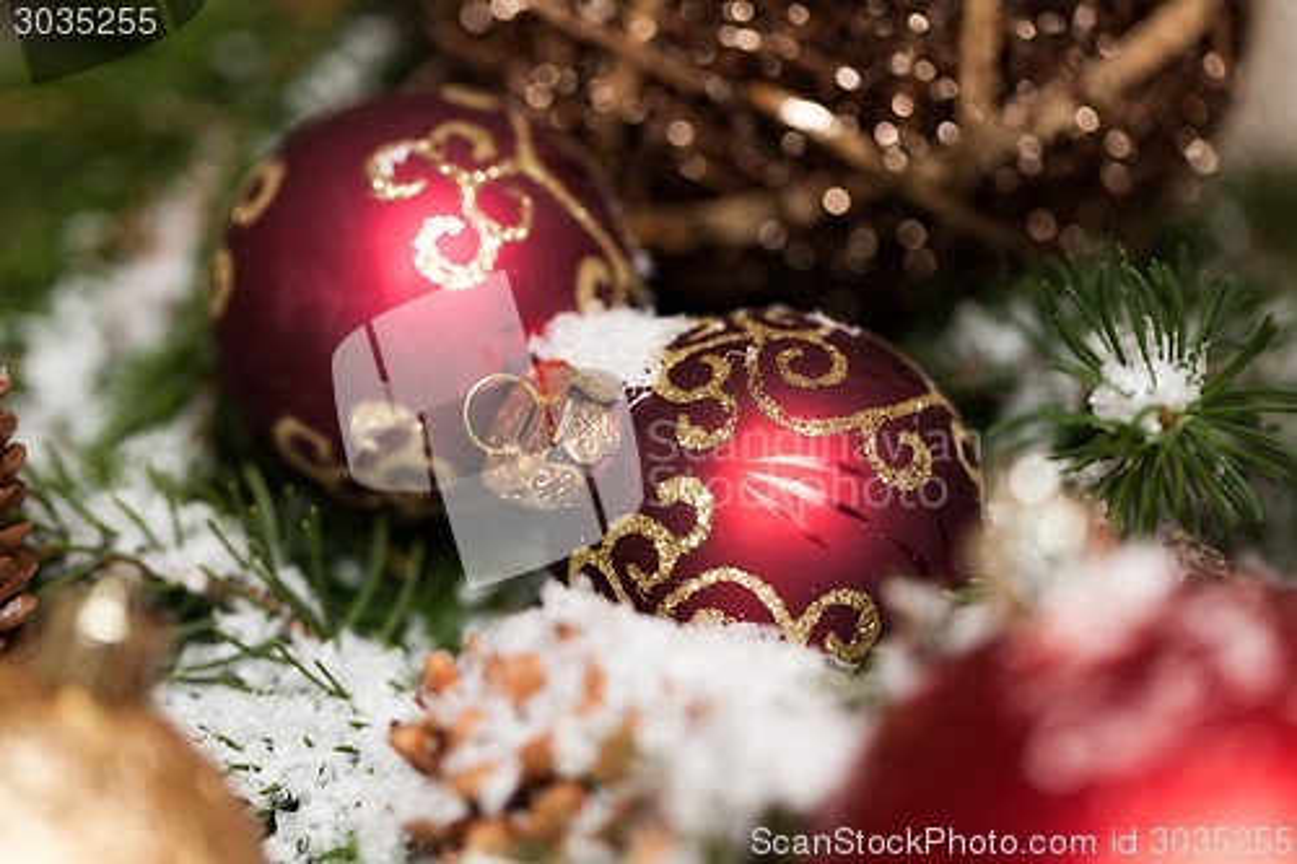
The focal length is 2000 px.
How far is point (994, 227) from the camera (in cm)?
33.2
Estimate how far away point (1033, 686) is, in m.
0.202
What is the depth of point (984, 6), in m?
0.298
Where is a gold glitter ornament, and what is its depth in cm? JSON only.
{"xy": [789, 483], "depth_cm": 26.2}
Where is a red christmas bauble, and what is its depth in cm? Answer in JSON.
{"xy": [398, 250], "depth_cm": 28.8}
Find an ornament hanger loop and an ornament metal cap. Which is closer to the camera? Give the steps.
Ornament hanger loop: at (475, 393), depth ≈ 27.9 cm
Ornament metal cap: at (99, 639), depth ≈ 22.1 cm
Comparison: 22.1 < 27.9
Answer: ornament metal cap
